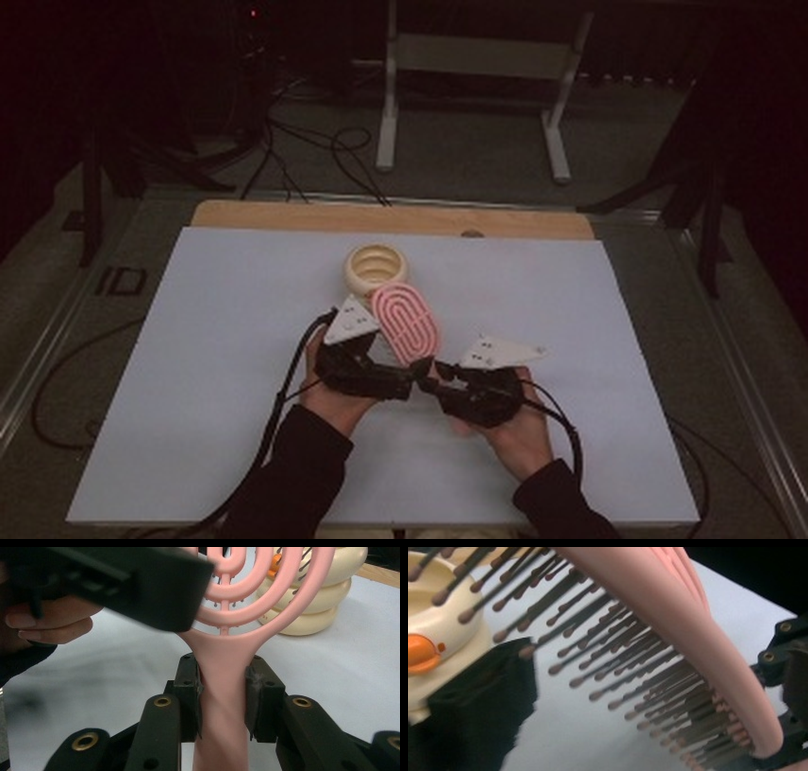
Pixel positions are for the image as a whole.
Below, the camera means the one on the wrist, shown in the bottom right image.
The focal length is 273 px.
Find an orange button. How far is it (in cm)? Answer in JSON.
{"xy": [416, 651], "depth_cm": 14.1}
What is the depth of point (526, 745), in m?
0.204
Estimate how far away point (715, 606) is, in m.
0.401
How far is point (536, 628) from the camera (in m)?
0.295
